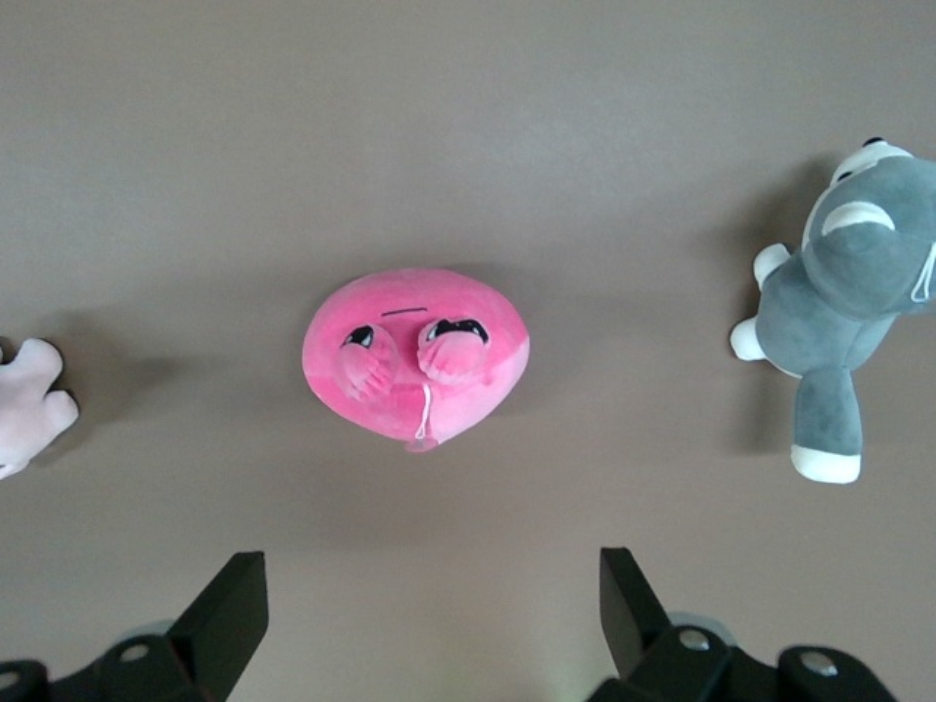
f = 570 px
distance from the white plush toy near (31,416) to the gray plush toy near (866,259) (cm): 71.5
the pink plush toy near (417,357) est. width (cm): 16.3
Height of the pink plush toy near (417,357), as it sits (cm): 19.5
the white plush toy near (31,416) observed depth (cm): 53.0
